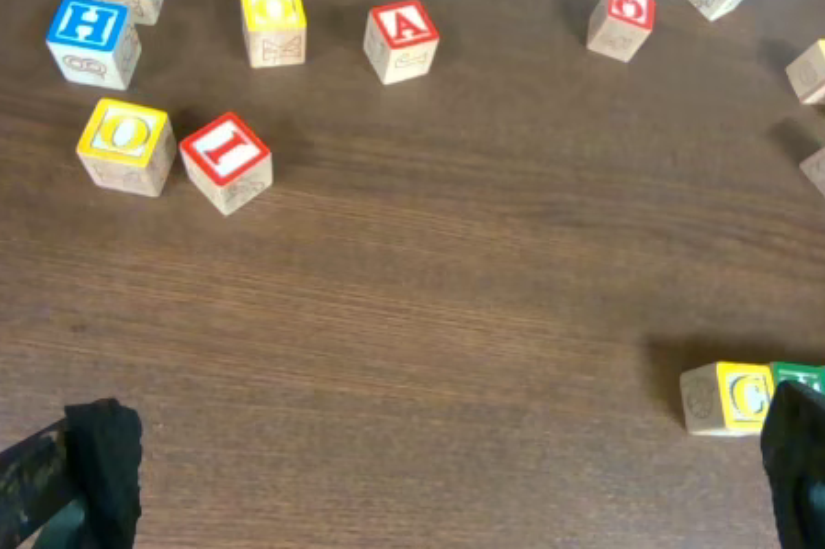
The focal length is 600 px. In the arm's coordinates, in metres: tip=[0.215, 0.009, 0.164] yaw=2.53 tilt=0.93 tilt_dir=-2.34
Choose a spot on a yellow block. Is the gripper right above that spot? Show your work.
Yellow block: pixel (124, 129)
Spot straight below the gripper: (341, 479)
Gap right in the picture ≈ -0.109 m
Gap up in the picture ≈ 0.140 m
Picture right, in the arm's axes = (cos(yaw), sin(yaw)) = (cos(2.53), sin(2.53)) = (-0.819, 0.574)
Picture up, in the arm's axes = (-sin(yaw), cos(yaw)) = (-0.574, -0.819)
Move = gap right · picture right + gap up · picture up = -0.109 · (-0.819, 0.574) + 0.140 · (-0.574, -0.819) = (0.009, -0.177) m
New position = tip + move = (0.215, 0.009) + (0.009, -0.177) = (0.224, -0.168) m
Distance to move = √(0.009² + (-0.177)²) = 0.177 m
Lined up (within 0.02 m)? 0.177 ≥ 0.02, so no
